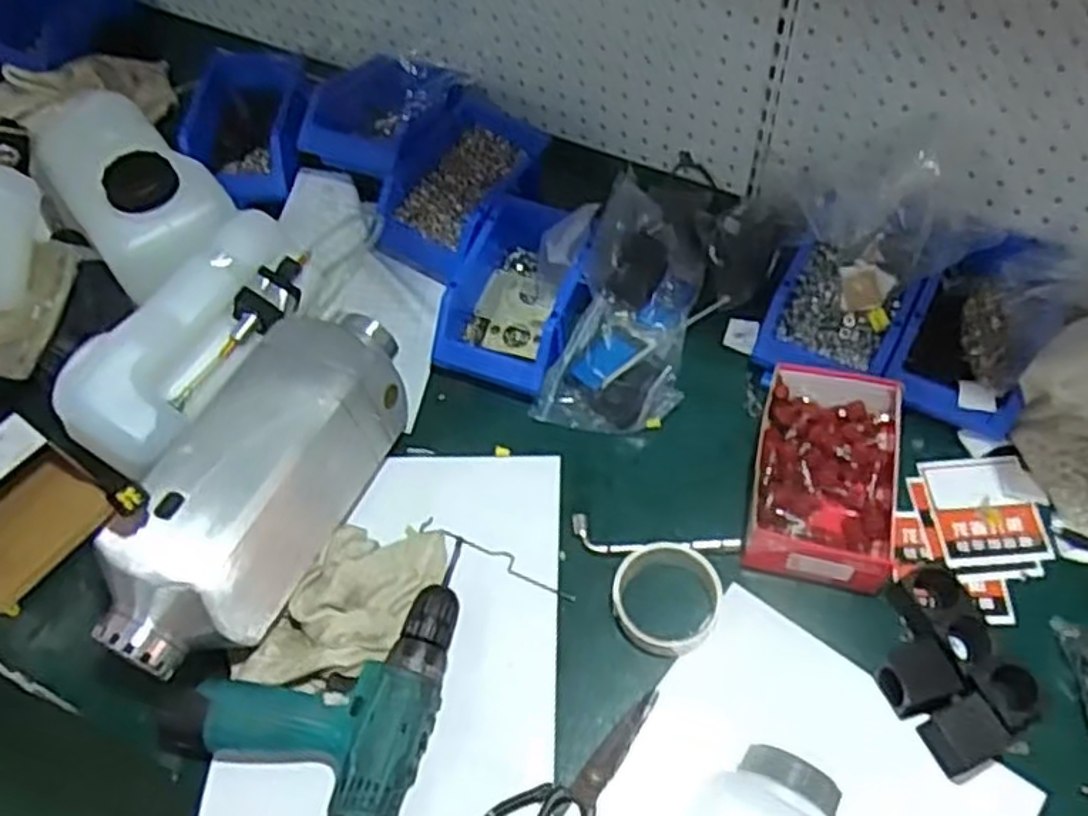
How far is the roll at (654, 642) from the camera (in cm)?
72.1
